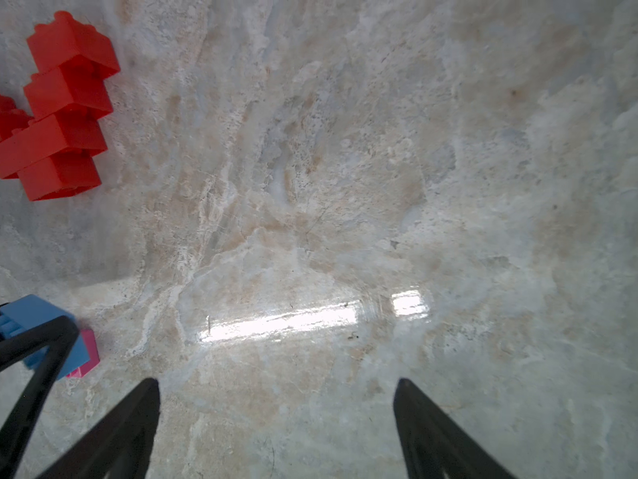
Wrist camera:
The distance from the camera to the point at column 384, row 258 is 180 millimeters.
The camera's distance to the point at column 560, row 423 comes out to 197 millimeters.
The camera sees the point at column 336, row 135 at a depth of 165 millimeters.
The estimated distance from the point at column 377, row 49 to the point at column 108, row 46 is 167 millimeters.
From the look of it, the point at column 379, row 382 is 201 millimeters from the camera.
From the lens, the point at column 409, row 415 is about 89 millimeters away.
